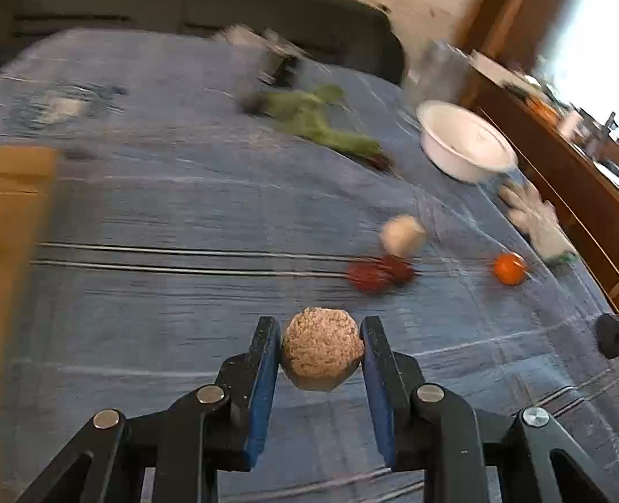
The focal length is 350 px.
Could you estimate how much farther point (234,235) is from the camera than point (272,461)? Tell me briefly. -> By about 97 millimetres.
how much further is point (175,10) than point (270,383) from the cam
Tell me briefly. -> My estimate is 871 millimetres.
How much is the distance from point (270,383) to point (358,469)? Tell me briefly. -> I get 107 millimetres.
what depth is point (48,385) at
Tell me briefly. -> Around 134 millimetres.
